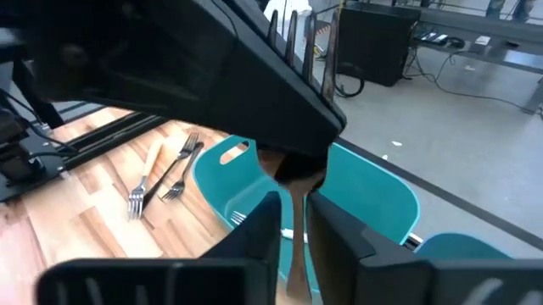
Operator: how do i move the hand so it points straight at the fork seen at (299, 211), left/right and up/down
(in centimeters) Use signs: + is right and up.
Robot: (0.2, -0.6)
Operator: Give me the side offset to the teal bin seen at (372, 199), measured from the fingertips. (in centimeters) Positive means right.
Robot: 13.8
Operator: Along the gripper's pointing direction, how far is the fingertip plane from the teal bin seen at (372, 199) (centimeters)?
Robot: 25.1
Operator: the depth at the fork seen at (299, 211) (centimeters)?
Robot: 11.3
